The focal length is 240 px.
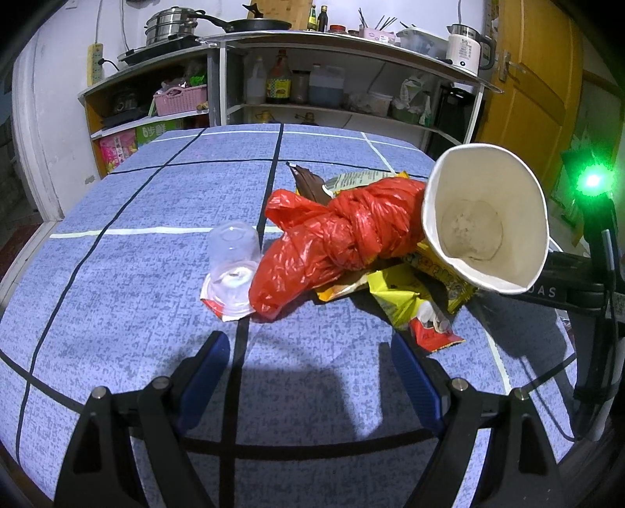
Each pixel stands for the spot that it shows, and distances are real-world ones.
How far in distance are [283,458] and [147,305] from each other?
0.12m

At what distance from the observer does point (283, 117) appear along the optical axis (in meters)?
1.02

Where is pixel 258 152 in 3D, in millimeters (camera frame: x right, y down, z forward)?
(-72, -163, 307)

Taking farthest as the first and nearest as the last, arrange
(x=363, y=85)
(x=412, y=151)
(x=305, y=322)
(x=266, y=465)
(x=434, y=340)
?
(x=363, y=85) > (x=412, y=151) > (x=305, y=322) > (x=434, y=340) > (x=266, y=465)

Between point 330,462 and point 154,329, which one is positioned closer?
point 330,462

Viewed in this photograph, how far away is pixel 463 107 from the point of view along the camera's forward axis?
34.02 inches

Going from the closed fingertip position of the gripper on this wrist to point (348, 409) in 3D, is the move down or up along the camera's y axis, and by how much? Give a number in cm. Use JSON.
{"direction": "down", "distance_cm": 3.2}

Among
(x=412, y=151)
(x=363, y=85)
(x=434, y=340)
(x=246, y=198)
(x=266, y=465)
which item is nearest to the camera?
(x=266, y=465)

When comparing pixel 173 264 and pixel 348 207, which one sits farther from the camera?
pixel 173 264

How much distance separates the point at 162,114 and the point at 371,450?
3.536 feet

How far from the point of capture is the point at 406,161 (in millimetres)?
349

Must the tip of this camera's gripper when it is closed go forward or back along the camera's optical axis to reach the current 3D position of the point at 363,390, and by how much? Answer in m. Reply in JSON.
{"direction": "back", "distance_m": 0.025}

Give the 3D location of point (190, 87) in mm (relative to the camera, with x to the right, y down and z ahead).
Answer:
(-427, -645, 599)

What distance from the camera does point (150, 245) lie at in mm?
160

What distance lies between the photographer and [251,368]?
10.9 centimetres

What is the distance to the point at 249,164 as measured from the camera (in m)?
0.28

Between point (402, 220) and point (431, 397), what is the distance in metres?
0.08

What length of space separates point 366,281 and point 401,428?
0.08 meters

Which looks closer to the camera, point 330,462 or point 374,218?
point 330,462

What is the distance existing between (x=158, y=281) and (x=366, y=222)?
13.4cm

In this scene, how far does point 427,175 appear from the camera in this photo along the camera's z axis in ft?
1.06

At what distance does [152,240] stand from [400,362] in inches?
7.66

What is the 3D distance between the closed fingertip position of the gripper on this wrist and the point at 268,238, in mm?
80

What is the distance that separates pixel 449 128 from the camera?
918 mm

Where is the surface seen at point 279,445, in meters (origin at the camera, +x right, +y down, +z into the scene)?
(-0.013, 0.077, 0.083)

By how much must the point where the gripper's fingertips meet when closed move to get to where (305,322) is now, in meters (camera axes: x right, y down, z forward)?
(-0.002, -0.005, 0.001)

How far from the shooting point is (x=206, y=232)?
0.18 metres
